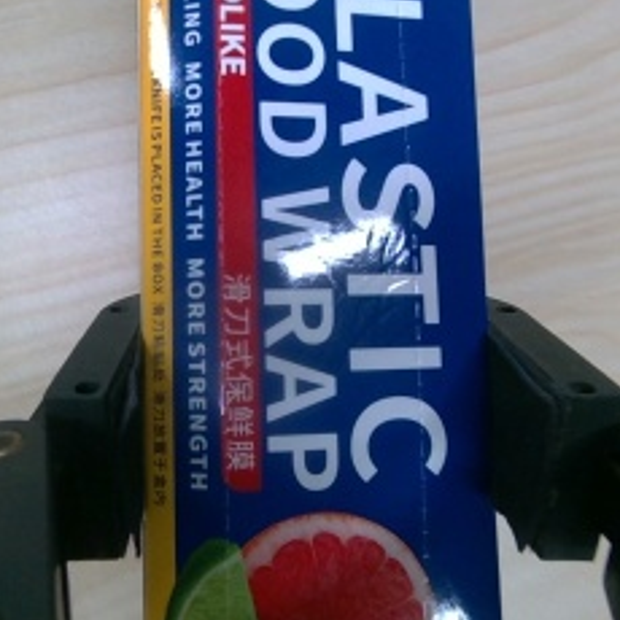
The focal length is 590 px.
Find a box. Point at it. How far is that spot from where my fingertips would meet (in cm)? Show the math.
Where the fingertips would meet: pixel (301, 333), depth ≈ 11.2 cm
Box: pixel (322, 513), depth ≈ 8.3 cm
Forward = object depth - fingertip depth = 8.3 - 11.2 = -2.9 cm
Right of the fingertips ≈ 0.0 cm
Down from the fingertips ≈ 2.4 cm
Distance = √(forward² + right² + down²) = √((-2.9)² + 0.0² + 2.4²) = 3.8 cm
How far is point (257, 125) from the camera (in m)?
0.090
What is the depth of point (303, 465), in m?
0.084
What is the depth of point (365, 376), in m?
0.087
